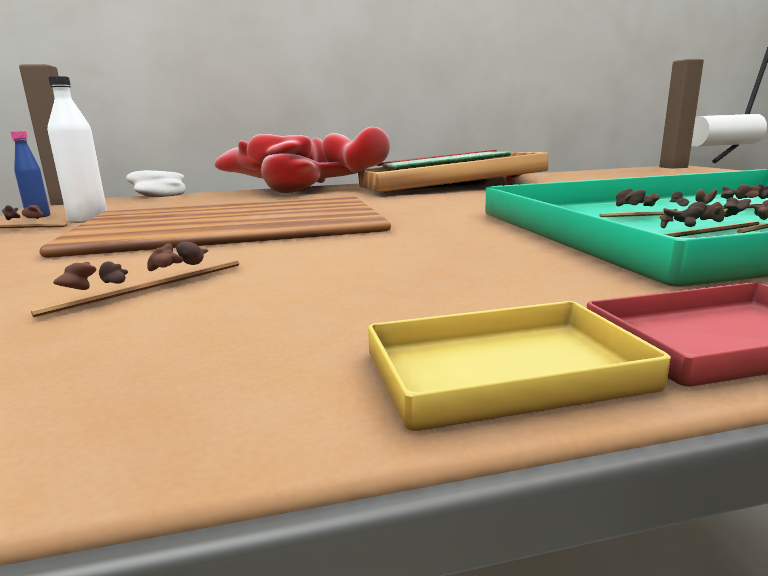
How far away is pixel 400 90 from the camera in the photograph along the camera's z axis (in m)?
1.600

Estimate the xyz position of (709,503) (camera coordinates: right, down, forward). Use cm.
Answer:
(18.0, 11.9, 28.5)

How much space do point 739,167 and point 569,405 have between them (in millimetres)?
2137

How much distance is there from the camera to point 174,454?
276mm

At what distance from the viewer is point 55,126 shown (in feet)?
3.024

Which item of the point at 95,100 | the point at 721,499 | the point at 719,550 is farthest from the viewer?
the point at 95,100

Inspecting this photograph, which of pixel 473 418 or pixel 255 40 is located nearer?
pixel 473 418

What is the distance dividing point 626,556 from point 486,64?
141.8 cm

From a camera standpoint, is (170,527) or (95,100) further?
(95,100)

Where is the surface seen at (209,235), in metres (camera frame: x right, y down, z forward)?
(-0.254, -0.076, 0.751)

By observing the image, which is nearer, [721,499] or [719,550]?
[721,499]

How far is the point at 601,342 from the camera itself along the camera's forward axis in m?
0.379

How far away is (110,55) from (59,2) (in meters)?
0.162

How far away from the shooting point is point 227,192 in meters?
1.360

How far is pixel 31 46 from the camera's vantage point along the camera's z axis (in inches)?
53.38

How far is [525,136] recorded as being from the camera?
1.735 metres

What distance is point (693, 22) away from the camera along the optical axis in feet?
5.744

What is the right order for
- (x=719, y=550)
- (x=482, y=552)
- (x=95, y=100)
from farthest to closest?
(x=95, y=100) → (x=719, y=550) → (x=482, y=552)

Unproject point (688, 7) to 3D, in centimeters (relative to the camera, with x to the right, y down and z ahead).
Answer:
(102.2, -94.1, 173.1)

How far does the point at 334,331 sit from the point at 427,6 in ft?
4.693

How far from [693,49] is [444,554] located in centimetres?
207.8

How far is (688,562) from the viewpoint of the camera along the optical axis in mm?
1161

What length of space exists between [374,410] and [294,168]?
991 millimetres
